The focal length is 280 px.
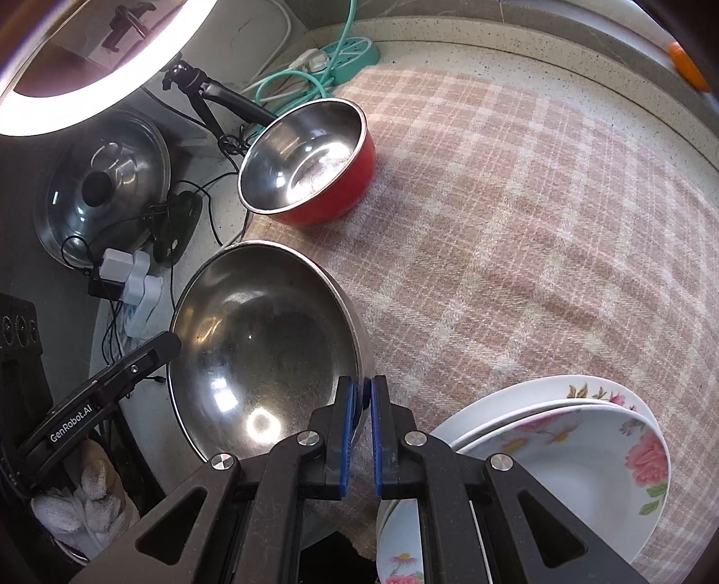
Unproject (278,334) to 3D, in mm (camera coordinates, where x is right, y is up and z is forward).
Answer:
(-51, -14, 168)

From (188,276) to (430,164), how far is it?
0.35 m

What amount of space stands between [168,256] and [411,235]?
1.247 feet

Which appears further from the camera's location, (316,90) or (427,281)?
(316,90)

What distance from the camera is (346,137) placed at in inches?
7.52

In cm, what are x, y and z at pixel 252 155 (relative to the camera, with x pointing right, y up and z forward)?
(-9.3, 13.4, 19.7)

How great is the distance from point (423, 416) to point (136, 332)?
494mm

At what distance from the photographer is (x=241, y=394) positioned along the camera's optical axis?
170 mm

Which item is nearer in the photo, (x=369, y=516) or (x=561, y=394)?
(x=561, y=394)

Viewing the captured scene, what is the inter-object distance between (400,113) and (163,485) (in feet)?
2.06

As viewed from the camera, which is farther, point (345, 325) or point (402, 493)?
point (345, 325)

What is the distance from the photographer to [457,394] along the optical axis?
163mm

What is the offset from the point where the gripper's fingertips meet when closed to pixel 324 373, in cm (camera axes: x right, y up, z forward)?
(-2.2, 0.3, 2.2)

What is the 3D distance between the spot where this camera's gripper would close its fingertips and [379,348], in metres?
0.06

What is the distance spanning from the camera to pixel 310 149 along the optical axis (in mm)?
210

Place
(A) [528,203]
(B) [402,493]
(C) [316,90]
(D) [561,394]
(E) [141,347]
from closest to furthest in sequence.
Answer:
(B) [402,493] → (D) [561,394] → (E) [141,347] → (A) [528,203] → (C) [316,90]

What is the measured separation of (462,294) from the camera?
172mm

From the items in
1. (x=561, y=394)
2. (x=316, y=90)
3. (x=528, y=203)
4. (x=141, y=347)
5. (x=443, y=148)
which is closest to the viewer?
(x=561, y=394)

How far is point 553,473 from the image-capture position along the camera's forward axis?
0.12m

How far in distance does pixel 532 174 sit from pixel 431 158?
3.21 inches

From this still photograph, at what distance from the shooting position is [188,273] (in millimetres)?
343

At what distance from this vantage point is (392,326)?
18.8 centimetres

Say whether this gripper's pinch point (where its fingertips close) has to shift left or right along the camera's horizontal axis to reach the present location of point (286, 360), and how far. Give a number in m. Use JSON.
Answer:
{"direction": "left", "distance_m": 0.047}

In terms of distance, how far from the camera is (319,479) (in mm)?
66

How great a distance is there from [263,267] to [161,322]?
1.079ft

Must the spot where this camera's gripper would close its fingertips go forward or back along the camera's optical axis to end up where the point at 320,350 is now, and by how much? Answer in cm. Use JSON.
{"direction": "forward", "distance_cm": 2.3}

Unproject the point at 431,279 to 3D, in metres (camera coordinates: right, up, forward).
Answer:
(0.047, 0.022, 0.182)
